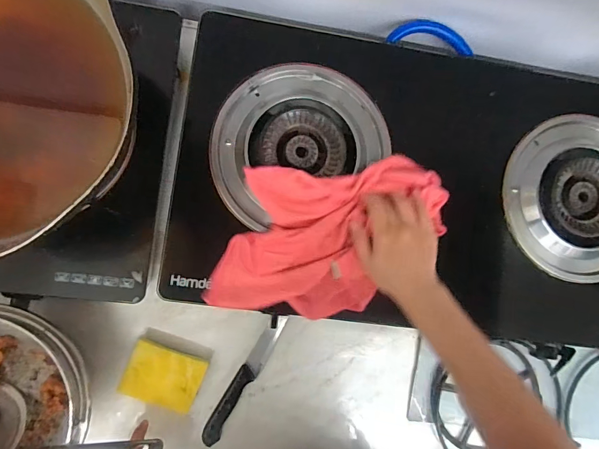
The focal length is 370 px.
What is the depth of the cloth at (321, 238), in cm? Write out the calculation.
Endpoints: (225, 251), (445, 232)
Real size ~ 27.5 cm
Apparent size = sqrt((445 - 225)**2 + (251 - 232)**2) = 221 px
Depth = focal length * real size / apparent size = 370 * 27.5 / 221 = 46.0 cm
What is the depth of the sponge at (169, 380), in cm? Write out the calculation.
Endpoints: (126, 364), (198, 390)
Real size ~ 10.6 cm
Apparent size = sqrt((198 - 126)**2 + (390 - 364)**2) = 77 px
Depth = focal length * real size / apparent size = 370 * 10.6 / 77 = 50.9 cm
